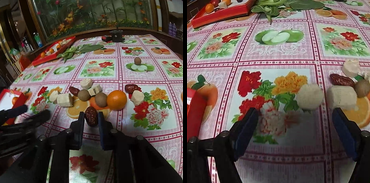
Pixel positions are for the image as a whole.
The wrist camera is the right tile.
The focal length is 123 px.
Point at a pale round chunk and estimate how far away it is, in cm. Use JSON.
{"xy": [310, 97], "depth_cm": 11.5}
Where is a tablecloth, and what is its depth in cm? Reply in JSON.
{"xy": [277, 53], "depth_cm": 17.0}
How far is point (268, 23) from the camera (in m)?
0.22
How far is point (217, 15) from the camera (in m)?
0.23
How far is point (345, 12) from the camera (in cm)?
27.5
